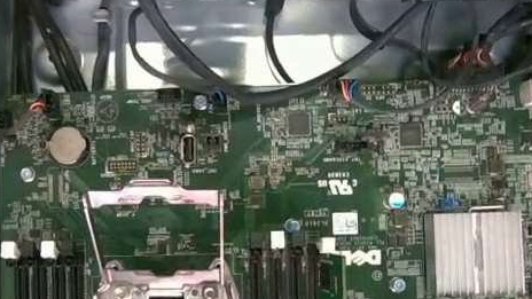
Taking depth into account, the finned silver heatsink near (475, 250) and the white sticker near (345, 221) are 6.4 centimeters apart.
Measured from the camera, the finned silver heatsink near (475, 250) is 22.4 centimeters away.
The estimated width of the finned silver heatsink near (475, 250) is 4.6 centimeters.
